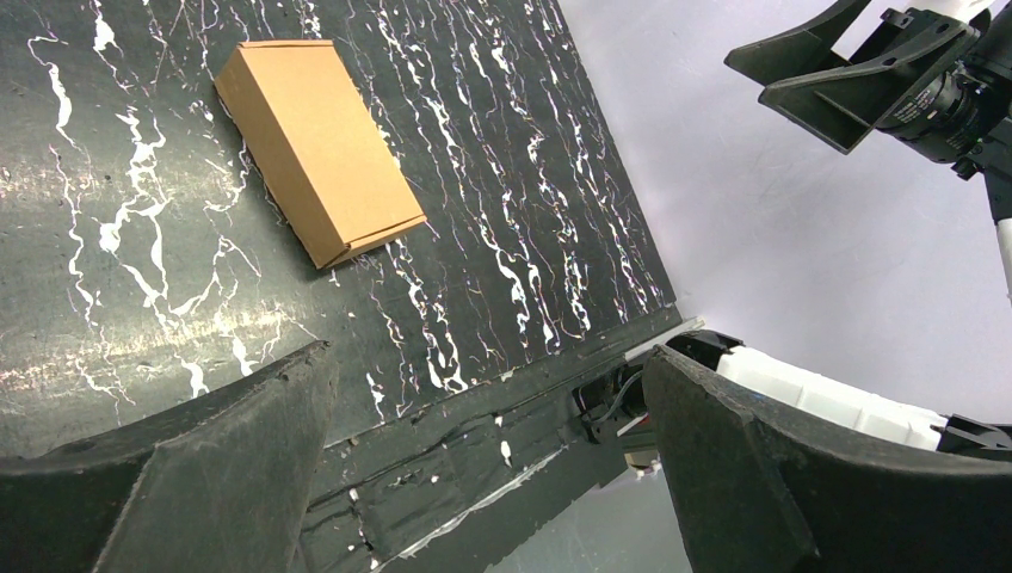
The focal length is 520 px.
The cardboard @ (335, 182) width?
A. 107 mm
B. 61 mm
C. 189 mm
A. 107 mm
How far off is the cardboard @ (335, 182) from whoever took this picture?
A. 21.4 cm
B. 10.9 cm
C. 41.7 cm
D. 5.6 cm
C. 41.7 cm
